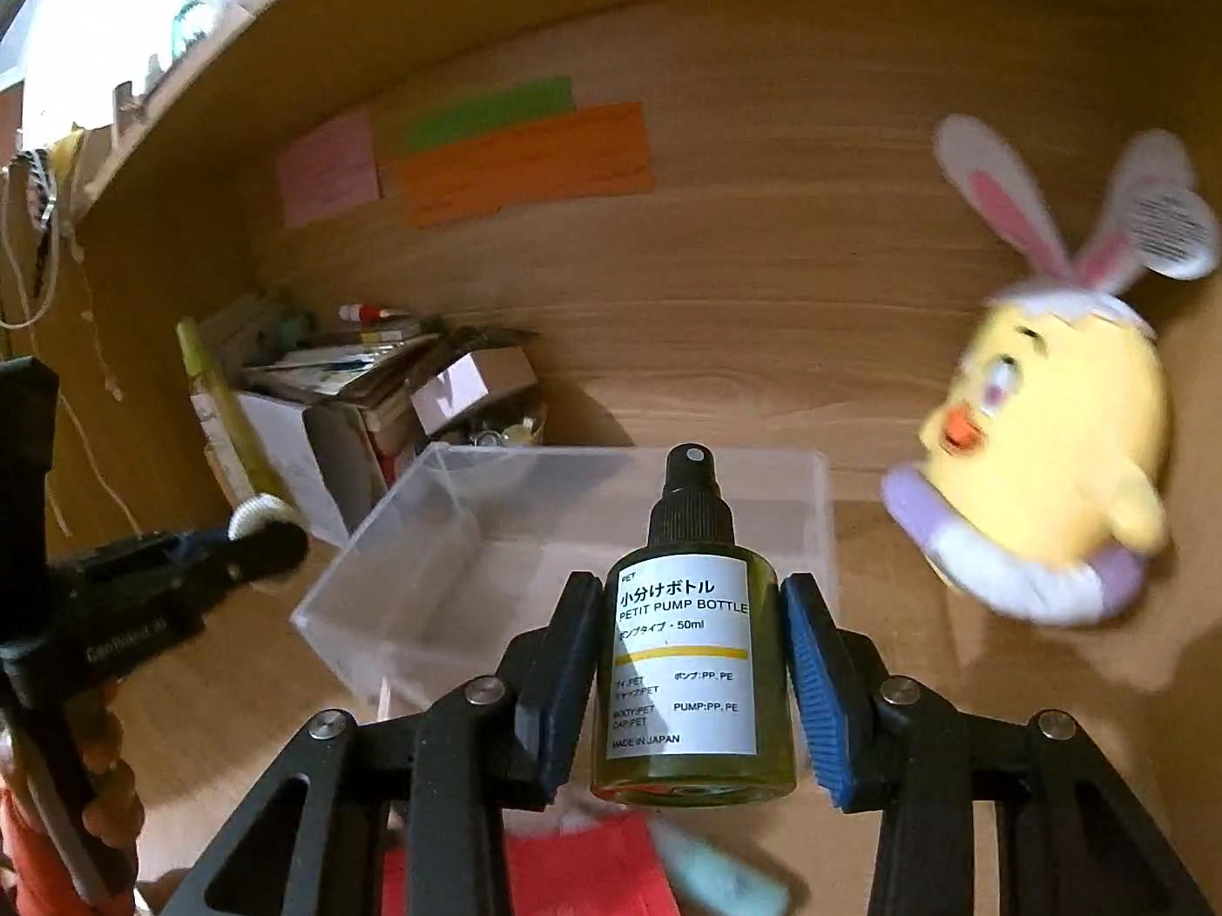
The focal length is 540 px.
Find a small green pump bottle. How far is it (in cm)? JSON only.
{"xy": [689, 678], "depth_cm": 8.8}
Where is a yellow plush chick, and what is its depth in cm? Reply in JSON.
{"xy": [1047, 439], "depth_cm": 20.0}
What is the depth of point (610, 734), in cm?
8.6
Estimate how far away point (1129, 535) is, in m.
0.150
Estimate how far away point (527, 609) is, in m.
0.310
